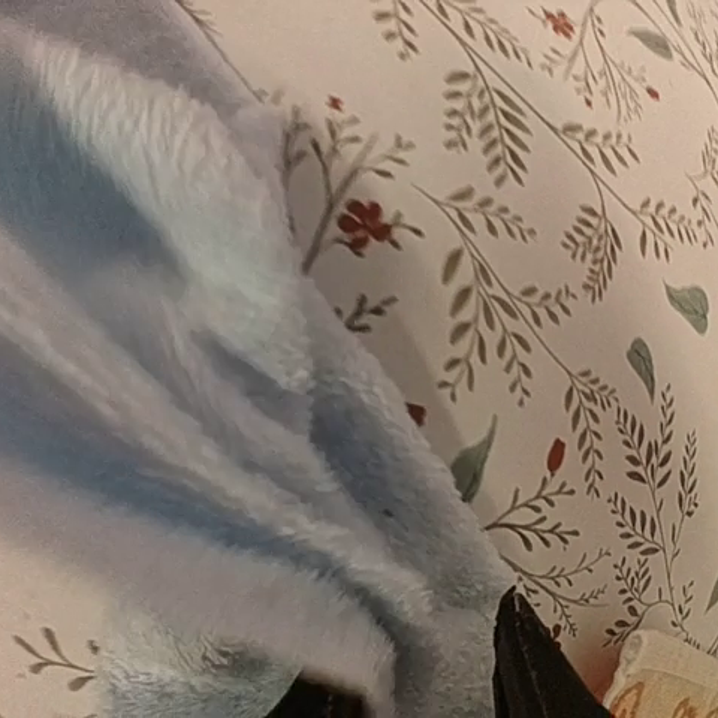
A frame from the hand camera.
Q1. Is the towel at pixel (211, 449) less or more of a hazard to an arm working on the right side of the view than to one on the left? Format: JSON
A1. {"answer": "less"}

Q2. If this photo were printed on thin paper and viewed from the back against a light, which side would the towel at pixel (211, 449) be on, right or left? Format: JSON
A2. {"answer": "right"}

